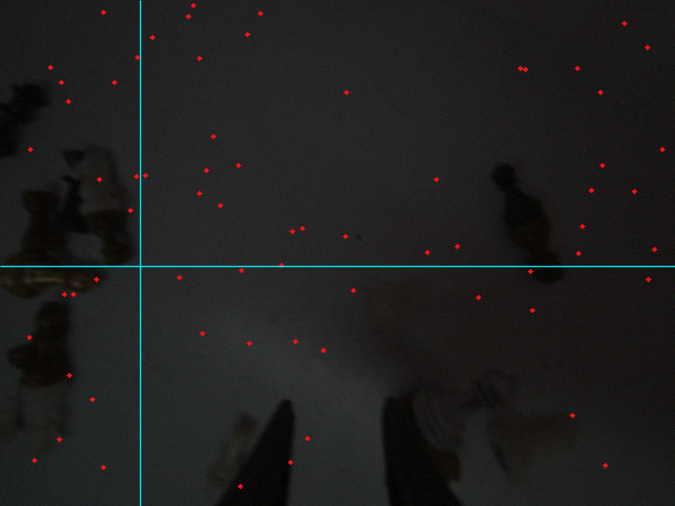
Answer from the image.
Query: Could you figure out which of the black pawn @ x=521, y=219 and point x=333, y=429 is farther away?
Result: Point x=333, y=429
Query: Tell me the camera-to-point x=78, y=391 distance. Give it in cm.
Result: 17.4 cm
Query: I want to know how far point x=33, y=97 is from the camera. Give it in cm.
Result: 16.4 cm
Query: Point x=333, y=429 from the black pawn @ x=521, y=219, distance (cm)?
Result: 13.0 cm
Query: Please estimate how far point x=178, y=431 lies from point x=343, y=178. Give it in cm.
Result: 16.2 cm
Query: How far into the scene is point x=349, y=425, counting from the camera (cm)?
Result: 14.6 cm
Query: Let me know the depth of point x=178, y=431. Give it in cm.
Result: 16.3 cm
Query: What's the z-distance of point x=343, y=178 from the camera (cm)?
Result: 14.2 cm
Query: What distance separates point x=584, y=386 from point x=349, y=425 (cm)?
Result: 11.1 cm
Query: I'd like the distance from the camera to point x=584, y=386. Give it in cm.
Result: 12.7 cm
